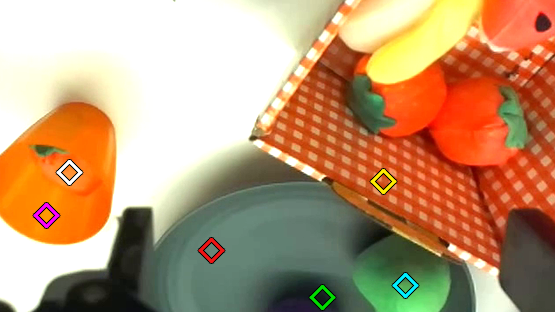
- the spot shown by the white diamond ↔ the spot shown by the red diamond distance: 136 mm
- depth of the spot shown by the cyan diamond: 443 mm
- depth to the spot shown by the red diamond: 498 mm
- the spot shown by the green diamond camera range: 524 mm
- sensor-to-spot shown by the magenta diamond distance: 417 mm
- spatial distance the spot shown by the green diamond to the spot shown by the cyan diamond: 98 mm
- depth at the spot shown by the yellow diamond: 375 mm
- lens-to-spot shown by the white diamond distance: 410 mm
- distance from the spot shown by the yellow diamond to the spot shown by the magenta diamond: 217 mm
